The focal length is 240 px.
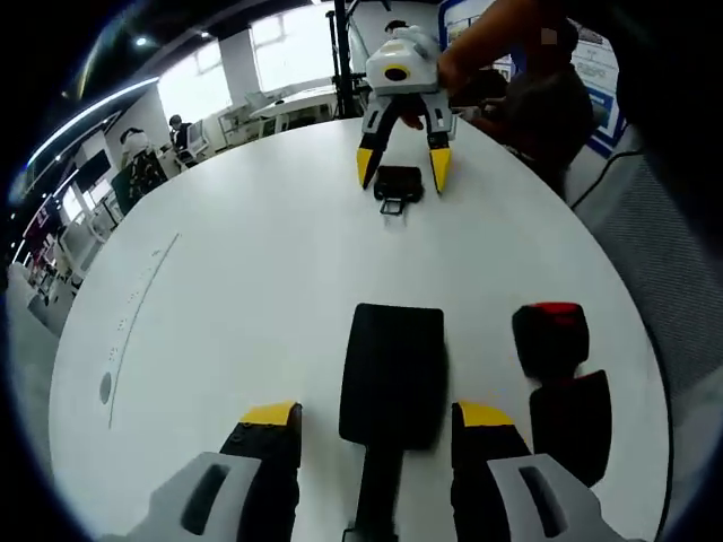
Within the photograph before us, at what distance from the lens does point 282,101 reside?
145.9 centimetres

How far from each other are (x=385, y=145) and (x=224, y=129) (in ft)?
15.992

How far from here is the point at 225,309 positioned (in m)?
0.176

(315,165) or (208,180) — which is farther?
(208,180)

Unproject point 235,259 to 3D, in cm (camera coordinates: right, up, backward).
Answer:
(-14.0, 3.0, -21.4)

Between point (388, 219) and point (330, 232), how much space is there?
5.7 centimetres

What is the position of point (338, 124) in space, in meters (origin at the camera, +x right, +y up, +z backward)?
(-0.085, 0.405, -0.488)

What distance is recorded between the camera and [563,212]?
22.2 centimetres

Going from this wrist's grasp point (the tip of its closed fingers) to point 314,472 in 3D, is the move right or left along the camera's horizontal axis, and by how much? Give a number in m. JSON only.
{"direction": "left", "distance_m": 0.036}

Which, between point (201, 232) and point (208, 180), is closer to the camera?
point (201, 232)

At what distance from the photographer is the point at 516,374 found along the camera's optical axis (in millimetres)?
126

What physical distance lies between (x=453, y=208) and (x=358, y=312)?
166 millimetres

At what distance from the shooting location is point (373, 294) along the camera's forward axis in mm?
174

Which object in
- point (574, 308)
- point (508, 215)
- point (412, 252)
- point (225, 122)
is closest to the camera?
point (574, 308)

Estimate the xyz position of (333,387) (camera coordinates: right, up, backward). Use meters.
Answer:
(-0.024, -0.060, -0.135)

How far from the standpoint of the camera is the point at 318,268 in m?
0.194

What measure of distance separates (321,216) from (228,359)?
0.166 m

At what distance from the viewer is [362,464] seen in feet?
0.345

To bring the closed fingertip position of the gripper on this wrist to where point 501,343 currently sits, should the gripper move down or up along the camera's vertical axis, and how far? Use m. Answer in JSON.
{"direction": "up", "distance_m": 0.021}

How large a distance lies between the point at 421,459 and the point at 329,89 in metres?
2.464

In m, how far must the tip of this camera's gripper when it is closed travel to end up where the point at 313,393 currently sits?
0.044

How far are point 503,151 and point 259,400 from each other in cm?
49.0

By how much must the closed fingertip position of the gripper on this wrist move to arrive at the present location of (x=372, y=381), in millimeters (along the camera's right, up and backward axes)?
(-4, 14, 8)

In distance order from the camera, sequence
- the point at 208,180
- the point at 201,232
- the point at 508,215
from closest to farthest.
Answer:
1. the point at 508,215
2. the point at 201,232
3. the point at 208,180

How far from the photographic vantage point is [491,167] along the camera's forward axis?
29.1 centimetres

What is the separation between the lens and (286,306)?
0.174 meters

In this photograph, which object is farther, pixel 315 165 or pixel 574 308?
pixel 315 165
